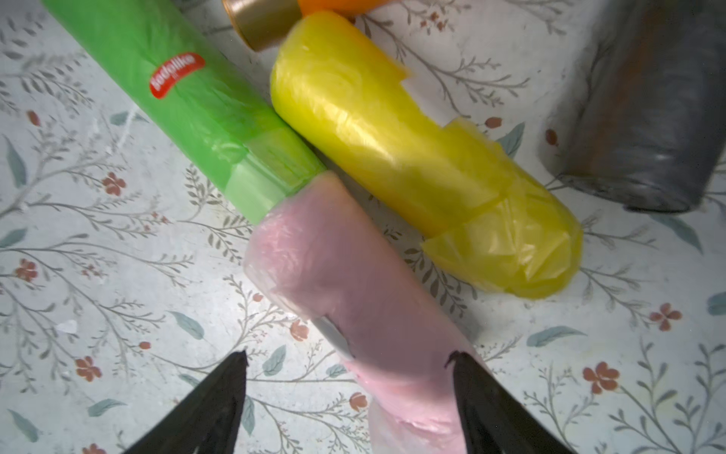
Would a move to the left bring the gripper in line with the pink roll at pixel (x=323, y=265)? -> Yes.
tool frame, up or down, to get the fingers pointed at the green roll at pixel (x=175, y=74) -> Up.
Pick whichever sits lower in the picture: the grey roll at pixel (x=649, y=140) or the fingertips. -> The fingertips.
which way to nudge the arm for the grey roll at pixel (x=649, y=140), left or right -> Right.
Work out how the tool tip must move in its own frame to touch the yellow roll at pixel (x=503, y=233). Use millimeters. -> 56 millimeters to the right, 42 millimeters up, 22 millimeters forward.
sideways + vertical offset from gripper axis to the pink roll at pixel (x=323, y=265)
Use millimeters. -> 12 millimeters to the left, 27 millimeters up.
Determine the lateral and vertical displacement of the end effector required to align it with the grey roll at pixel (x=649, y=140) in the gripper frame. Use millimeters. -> 117 millimeters to the right, 70 millimeters up.
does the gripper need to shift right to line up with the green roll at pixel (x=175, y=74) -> No.
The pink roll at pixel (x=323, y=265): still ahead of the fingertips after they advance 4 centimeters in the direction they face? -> No.
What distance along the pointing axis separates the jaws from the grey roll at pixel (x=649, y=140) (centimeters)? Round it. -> Roughly 4 centimeters.
